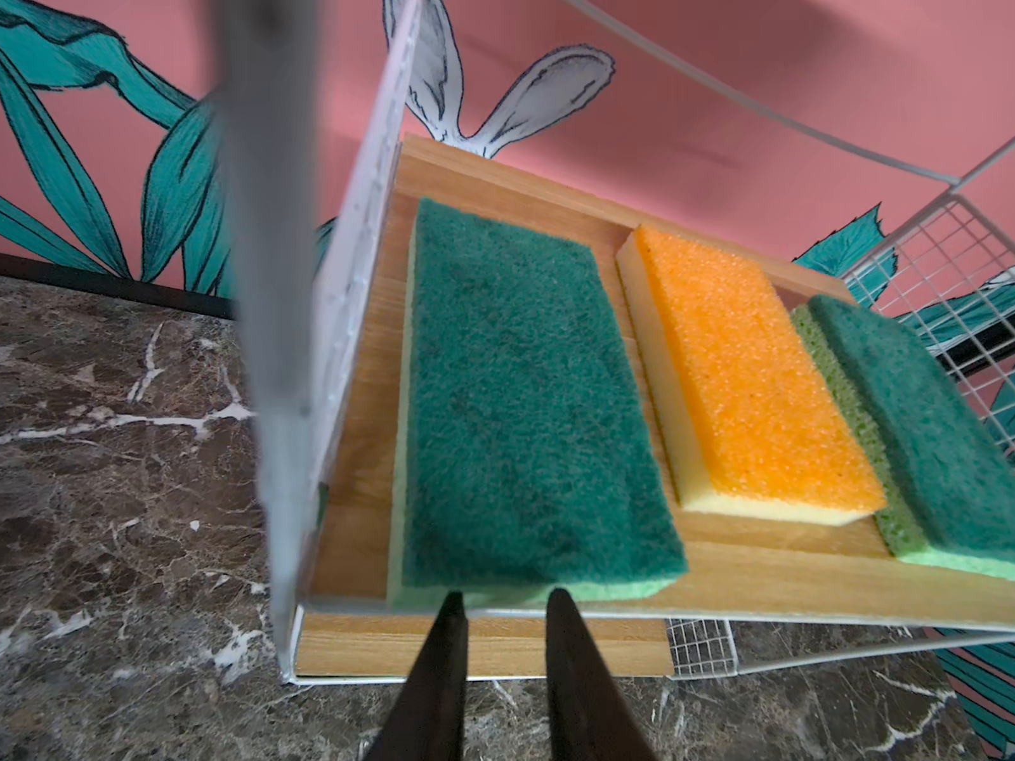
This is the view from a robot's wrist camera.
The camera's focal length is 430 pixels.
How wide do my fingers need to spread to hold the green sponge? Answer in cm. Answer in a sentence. I'd estimate 7.3 cm.
